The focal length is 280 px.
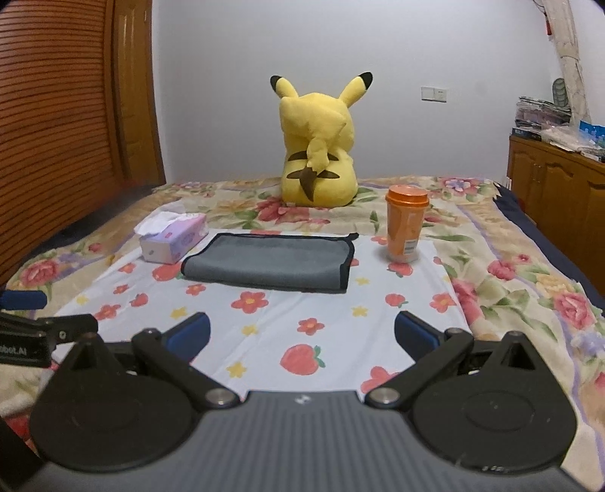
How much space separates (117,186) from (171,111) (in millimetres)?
1137

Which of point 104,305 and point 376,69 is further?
point 376,69

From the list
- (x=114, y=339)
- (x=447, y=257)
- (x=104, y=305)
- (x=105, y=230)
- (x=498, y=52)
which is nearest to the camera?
(x=114, y=339)

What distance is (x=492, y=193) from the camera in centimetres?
85.7

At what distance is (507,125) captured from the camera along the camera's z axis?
1.38 meters

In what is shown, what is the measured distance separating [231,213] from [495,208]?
34.23 inches

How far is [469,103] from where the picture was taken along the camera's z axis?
139.1 cm

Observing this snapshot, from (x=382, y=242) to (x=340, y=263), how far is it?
15.2cm

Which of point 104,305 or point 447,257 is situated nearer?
point 104,305

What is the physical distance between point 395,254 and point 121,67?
6.532 feet

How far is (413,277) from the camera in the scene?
0.46m

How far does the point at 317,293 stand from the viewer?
1.418 ft

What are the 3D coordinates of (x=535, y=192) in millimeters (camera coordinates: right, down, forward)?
(1349, -327, 1189)

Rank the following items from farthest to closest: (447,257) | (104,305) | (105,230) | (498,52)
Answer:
(498,52), (105,230), (447,257), (104,305)

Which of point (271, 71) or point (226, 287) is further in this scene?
point (271, 71)

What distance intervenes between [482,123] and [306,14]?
1.33m

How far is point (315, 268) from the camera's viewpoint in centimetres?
46.5

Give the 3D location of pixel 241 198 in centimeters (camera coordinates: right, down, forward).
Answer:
(-22.9, -18.3, 98.6)

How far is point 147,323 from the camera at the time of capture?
14.45 inches

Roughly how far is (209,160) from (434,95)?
1.60 meters

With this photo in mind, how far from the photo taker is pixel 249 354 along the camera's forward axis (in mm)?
321

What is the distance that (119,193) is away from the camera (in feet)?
2.96

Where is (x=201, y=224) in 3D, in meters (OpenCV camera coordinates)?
(-0.238, -0.056, 0.618)
